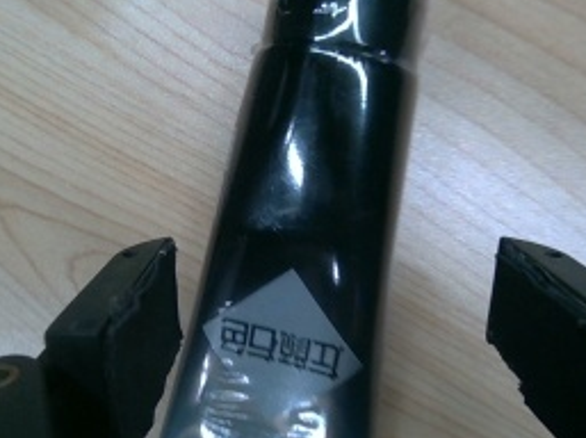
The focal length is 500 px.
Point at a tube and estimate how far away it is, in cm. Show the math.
Location: (265, 436)
Edge pixels: (215, 230), (390, 250)
Span in pixels = √((390 − 215)² + (250 − 230)²) = 176 px
Physical span ≈ 3.7 cm
Depth = focal length × physical span ÷ span in pixels = 500 × 3.7 ÷ 176 = 10.5 cm
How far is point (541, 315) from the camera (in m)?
0.081
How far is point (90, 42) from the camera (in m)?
0.146
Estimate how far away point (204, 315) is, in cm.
9.3
